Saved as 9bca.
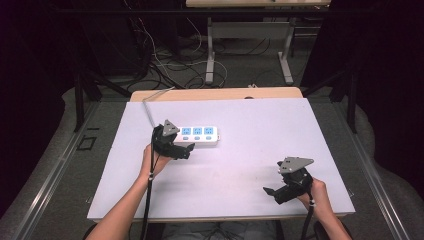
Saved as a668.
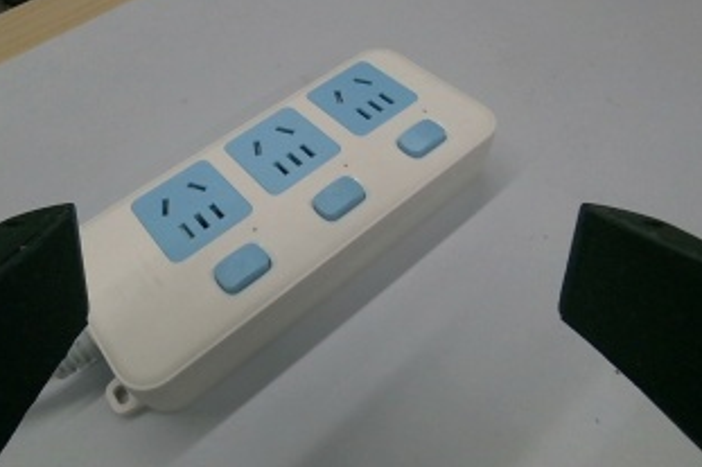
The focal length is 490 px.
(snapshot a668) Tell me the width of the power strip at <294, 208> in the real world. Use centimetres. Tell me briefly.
I'd estimate 7.2 centimetres.
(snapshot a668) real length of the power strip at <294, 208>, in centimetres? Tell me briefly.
It measures roughly 16.3 centimetres.
